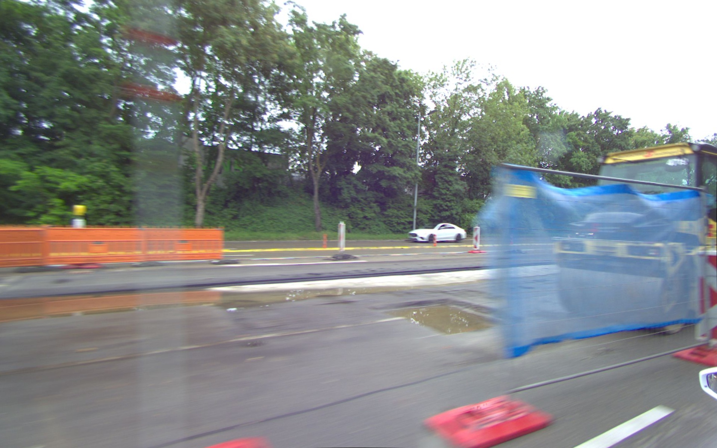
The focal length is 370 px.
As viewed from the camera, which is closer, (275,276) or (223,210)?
(275,276)

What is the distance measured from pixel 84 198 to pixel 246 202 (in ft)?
28.9

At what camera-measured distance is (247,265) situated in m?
10.6

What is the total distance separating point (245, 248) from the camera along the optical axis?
52.9 ft

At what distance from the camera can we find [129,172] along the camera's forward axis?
2106 centimetres

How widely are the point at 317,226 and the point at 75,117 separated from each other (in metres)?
15.2

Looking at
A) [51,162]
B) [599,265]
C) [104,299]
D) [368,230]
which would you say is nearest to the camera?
[599,265]

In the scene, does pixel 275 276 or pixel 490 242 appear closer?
pixel 490 242

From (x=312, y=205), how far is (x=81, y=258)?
61.8 ft

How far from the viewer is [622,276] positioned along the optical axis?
13.4 ft

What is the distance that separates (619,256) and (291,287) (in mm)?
6261

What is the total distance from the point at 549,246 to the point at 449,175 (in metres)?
28.8

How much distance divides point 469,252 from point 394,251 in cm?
343

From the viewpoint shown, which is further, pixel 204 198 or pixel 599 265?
pixel 204 198

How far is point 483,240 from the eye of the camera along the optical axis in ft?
10.8

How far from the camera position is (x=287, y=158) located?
29.6m

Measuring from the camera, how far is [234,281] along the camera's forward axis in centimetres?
849

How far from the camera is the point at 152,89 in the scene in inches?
63.8

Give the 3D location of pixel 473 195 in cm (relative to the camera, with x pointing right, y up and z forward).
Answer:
(1226, 323, 4003)

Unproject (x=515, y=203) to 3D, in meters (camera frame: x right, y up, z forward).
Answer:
(1.35, 0.19, 3.20)

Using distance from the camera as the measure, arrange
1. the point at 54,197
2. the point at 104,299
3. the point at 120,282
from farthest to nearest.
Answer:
the point at 54,197 > the point at 104,299 > the point at 120,282

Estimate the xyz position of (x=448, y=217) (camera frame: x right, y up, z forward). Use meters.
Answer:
(7.58, 0.75, 31.96)

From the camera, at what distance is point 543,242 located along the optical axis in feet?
11.4
